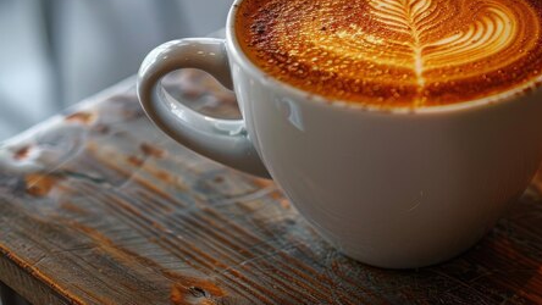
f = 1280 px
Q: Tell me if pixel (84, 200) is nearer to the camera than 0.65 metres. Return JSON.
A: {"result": true}
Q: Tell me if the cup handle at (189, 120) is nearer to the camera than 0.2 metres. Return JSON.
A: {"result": false}
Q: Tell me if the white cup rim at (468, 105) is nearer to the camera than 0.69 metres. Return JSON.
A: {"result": true}
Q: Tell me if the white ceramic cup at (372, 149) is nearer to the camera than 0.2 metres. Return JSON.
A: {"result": false}
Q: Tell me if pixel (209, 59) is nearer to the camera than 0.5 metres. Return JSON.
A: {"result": true}
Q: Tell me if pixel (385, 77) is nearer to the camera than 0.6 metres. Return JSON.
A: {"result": true}
